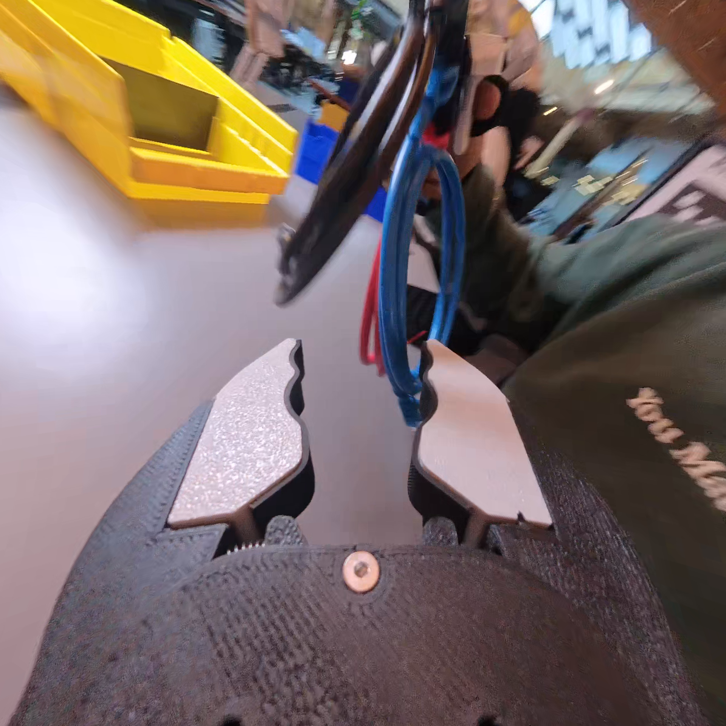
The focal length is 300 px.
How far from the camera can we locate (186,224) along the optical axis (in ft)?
1.082

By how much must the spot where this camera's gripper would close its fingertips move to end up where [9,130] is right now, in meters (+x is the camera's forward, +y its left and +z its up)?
(0.148, 0.339, 0.214)

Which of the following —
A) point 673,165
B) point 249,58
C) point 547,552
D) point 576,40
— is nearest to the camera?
point 547,552

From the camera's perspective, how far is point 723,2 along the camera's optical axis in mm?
3262

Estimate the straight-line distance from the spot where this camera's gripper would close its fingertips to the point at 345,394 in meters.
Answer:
0.135

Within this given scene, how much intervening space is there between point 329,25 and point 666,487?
22.852ft

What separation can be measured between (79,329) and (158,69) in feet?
1.693

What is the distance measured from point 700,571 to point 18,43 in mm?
682

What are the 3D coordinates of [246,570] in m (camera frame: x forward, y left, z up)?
(0.050, 0.019, -0.034)

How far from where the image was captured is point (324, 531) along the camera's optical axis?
18.6cm

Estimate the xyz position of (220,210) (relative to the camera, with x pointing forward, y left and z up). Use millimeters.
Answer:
(383, 179, 192)

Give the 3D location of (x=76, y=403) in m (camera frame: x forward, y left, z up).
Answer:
(0.167, 0.157, -0.022)

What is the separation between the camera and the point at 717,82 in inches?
141.61

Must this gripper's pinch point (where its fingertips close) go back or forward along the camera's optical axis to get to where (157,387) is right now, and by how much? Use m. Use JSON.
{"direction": "forward", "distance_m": 0.050}

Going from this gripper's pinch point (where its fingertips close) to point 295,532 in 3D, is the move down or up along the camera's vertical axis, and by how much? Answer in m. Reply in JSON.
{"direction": "down", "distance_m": 0.041}

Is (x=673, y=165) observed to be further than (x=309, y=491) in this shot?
Yes

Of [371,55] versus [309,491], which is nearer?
[309,491]

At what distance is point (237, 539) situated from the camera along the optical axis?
63 mm

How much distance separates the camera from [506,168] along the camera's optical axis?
93.9 cm

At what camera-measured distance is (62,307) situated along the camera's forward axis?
19.9cm

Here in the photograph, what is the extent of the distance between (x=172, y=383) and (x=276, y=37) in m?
1.256

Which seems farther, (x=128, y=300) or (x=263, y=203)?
(x=263, y=203)

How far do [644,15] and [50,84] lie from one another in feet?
19.377

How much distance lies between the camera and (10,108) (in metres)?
0.316

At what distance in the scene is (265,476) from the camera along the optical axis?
2.72 inches

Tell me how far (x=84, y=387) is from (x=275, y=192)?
0.360 meters

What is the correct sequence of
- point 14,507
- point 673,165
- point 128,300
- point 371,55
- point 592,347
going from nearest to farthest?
point 14,507, point 371,55, point 128,300, point 592,347, point 673,165
